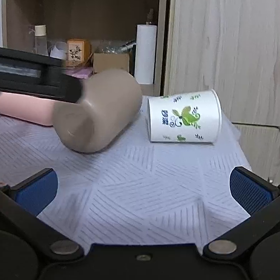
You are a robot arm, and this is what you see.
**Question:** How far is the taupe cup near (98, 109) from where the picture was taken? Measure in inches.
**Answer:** 11 in

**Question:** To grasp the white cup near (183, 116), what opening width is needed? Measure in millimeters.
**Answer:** 61 mm

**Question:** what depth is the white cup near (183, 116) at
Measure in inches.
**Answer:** 12 in

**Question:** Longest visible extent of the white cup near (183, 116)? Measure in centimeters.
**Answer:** 9 cm

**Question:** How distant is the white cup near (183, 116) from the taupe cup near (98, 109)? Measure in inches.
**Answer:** 4 in

